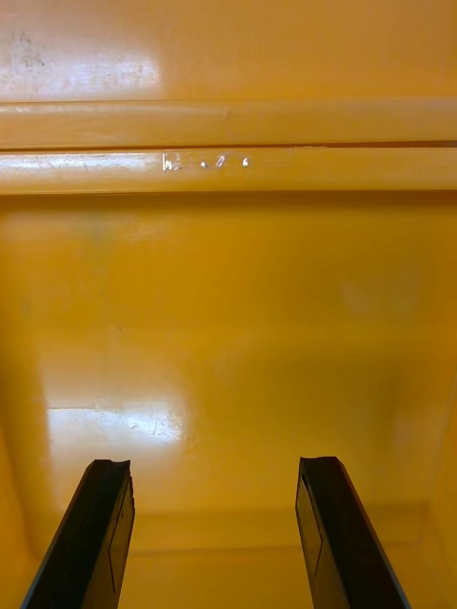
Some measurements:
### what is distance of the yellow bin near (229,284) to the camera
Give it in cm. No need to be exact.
22cm.

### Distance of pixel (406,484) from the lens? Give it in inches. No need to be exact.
11in.

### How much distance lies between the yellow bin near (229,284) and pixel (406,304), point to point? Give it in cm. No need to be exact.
11cm.

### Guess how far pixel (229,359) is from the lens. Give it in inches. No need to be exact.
9in.

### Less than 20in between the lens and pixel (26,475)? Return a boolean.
True

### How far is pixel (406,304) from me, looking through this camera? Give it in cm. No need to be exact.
22cm.

